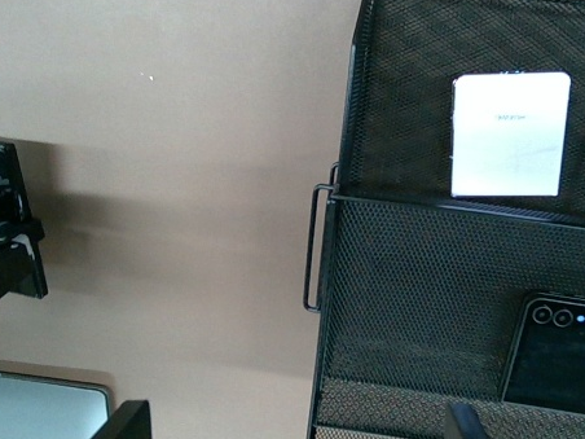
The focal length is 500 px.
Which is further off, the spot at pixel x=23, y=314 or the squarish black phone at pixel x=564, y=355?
The spot at pixel x=23, y=314.

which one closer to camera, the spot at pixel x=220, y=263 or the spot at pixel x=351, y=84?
The spot at pixel x=351, y=84.

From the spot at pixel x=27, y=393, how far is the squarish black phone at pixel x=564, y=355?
558 millimetres.

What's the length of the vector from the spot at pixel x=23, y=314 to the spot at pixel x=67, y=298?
59 millimetres.

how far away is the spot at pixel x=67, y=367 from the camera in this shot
570 millimetres.

